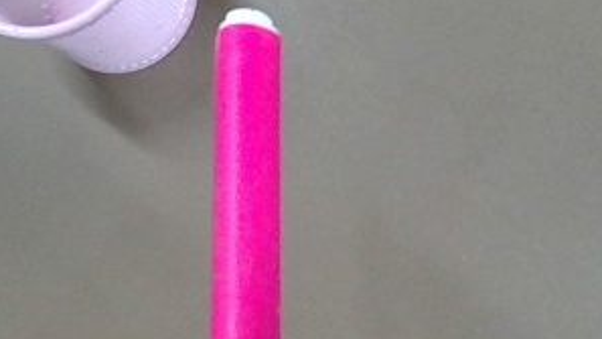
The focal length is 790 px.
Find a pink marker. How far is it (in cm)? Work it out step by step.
Location: (246, 181)
Opposite edges: (213, 229), (278, 230)
Size in the image = sqrt((278 - 213)^2 + (230 - 229)^2) = 65 px
Real size: about 1.4 cm
Depth = focal length * real size / size in the image = 790 * 1.4 / 65 = 17.0 cm
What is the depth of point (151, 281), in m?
0.391
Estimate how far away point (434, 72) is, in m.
0.380
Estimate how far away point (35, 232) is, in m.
0.401
